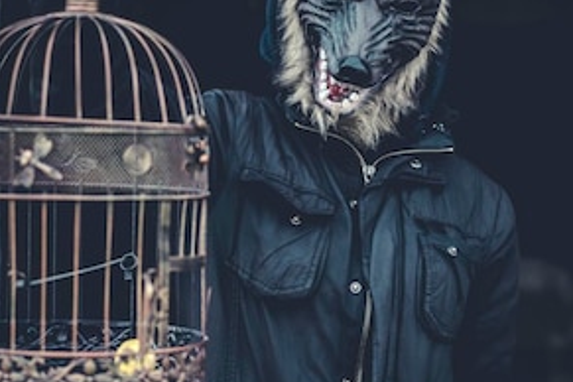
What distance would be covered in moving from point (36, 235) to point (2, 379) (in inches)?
62.0

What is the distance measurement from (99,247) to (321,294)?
1.21 m

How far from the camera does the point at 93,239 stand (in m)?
4.00

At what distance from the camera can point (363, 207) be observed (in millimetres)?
3089

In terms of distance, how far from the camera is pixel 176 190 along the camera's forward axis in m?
2.67

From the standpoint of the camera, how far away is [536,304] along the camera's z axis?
531cm

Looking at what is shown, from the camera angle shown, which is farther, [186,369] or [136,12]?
[136,12]

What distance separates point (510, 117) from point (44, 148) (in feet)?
9.86

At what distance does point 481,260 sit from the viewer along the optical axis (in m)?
3.21

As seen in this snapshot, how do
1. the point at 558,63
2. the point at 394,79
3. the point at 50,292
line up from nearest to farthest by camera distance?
the point at 394,79 → the point at 50,292 → the point at 558,63

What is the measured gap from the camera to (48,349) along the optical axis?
108 inches

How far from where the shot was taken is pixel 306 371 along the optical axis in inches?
120

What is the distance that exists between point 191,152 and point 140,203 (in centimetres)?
16

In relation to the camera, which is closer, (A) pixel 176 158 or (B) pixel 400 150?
(A) pixel 176 158

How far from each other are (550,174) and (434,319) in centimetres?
225

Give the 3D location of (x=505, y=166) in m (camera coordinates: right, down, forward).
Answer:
(0.88, -0.10, 5.18)

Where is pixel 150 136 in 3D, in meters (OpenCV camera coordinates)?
(-0.27, -0.11, 2.54)

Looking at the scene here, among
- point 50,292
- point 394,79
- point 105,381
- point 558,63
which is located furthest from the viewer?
point 558,63

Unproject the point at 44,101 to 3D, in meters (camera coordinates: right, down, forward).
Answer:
(-0.51, -0.19, 2.67)

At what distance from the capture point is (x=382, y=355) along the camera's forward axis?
3.01 metres

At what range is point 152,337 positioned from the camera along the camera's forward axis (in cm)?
262

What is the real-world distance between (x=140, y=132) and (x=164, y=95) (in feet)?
1.76
